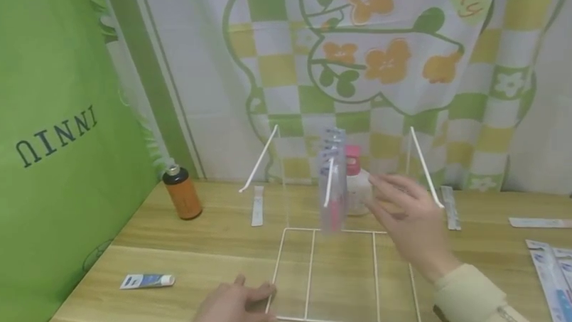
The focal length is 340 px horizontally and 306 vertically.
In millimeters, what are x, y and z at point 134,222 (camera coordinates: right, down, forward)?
(-362, 160, 848)

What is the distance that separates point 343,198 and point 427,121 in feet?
0.85

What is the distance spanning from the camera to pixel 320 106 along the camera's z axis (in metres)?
0.70

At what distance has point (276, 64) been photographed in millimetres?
658

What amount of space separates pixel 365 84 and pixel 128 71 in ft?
1.71

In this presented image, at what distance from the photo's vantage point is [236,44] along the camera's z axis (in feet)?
2.09

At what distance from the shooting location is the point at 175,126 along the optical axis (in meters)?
0.85

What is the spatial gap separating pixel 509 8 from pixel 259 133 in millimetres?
530

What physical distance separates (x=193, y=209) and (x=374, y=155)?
17.25 inches

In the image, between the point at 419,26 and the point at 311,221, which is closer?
the point at 419,26

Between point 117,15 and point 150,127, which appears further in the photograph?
point 150,127

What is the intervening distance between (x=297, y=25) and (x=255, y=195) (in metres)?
0.47

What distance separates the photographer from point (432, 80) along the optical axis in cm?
60.4

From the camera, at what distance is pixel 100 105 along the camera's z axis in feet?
2.32

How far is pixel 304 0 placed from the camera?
1.840 feet

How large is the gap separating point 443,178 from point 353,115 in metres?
0.29

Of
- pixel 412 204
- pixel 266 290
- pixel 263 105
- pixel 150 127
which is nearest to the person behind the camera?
pixel 412 204

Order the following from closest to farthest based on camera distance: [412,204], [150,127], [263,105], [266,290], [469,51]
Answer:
[412,204] → [469,51] → [266,290] → [263,105] → [150,127]

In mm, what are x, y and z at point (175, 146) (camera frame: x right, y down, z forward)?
(-287, -44, 898)

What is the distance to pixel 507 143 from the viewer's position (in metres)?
0.70

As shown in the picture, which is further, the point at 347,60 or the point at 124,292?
the point at 124,292

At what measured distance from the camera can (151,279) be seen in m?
0.69

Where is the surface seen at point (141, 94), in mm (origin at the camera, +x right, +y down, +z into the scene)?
(-338, -173, 804)
